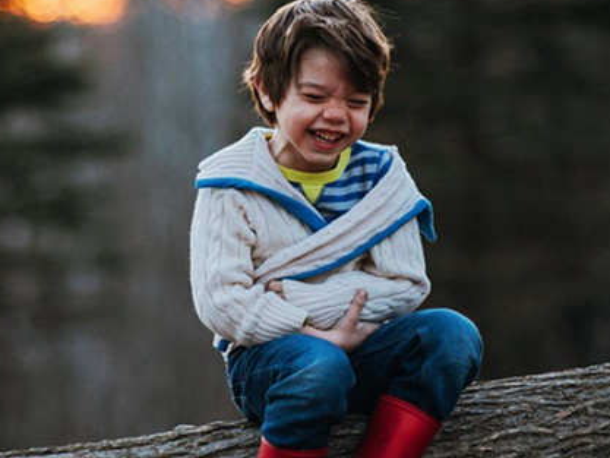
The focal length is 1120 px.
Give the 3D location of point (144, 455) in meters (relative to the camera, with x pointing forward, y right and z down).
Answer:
(4.00, -0.58, 0.81)

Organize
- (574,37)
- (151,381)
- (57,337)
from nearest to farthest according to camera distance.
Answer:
1. (574,37)
2. (57,337)
3. (151,381)

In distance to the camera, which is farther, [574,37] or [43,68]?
[574,37]

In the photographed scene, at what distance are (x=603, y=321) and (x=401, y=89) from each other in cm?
492

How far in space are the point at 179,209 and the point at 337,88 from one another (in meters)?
19.0

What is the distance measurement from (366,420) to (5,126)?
11.2m

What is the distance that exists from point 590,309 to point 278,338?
1052 centimetres

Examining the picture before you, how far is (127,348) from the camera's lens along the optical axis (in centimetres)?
2145

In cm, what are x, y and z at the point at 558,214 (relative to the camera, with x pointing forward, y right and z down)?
(1274, 278, -17)

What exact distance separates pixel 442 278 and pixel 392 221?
26.8 ft

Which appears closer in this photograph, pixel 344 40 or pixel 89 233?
pixel 344 40

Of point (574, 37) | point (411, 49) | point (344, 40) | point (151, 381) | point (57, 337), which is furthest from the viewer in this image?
point (151, 381)

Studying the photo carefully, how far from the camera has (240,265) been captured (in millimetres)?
3838

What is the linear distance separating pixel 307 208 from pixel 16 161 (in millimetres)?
9144

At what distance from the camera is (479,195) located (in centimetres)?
1217

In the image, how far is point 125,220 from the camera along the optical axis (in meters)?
22.2

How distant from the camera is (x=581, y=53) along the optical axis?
1357cm

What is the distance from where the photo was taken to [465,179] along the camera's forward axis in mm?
11913

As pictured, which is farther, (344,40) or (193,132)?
(193,132)

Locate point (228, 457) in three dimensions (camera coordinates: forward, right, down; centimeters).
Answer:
(397, -27, 80)

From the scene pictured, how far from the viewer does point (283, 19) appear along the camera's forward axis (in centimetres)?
392

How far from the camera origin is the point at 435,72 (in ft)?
39.8

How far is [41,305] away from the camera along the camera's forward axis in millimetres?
13298
